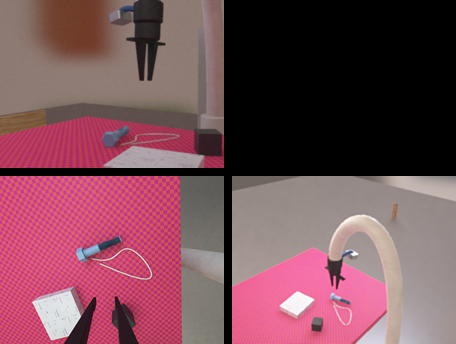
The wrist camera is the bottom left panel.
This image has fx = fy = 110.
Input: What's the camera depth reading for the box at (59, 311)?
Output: Depth: 28.7 centimetres.
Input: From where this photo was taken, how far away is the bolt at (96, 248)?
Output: Its depth is about 25.4 centimetres.
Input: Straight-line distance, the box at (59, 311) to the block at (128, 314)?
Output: My estimate is 18.4 centimetres.
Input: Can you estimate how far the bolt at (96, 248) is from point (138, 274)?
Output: 13.2 centimetres
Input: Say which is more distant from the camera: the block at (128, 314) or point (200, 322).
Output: The farther one is point (200, 322).
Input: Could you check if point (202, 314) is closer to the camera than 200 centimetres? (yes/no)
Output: yes
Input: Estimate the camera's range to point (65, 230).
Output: I'd estimate 27.2 centimetres.
